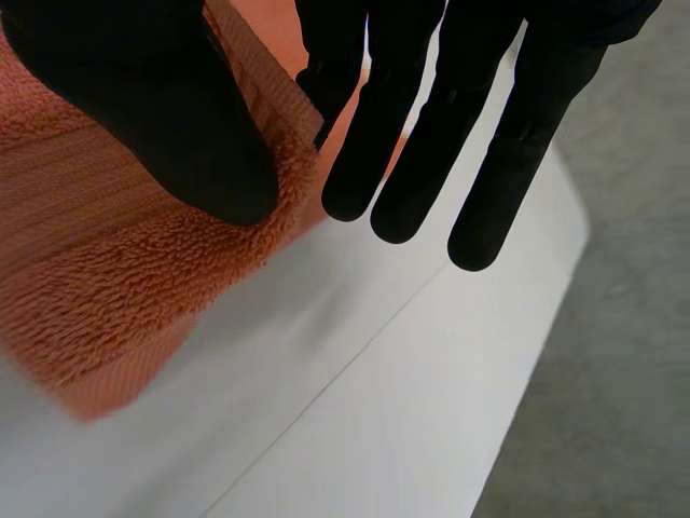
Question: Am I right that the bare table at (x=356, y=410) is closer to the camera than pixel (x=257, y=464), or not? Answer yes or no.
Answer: no

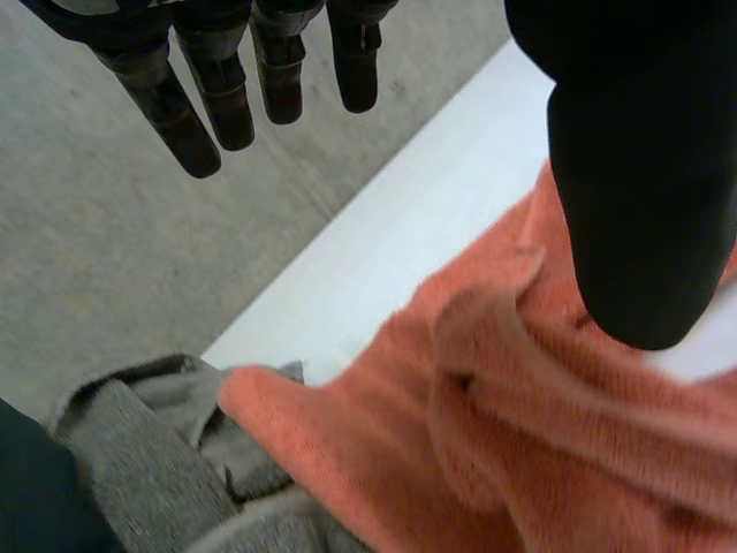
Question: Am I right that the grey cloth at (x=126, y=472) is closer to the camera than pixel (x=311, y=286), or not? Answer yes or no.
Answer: yes

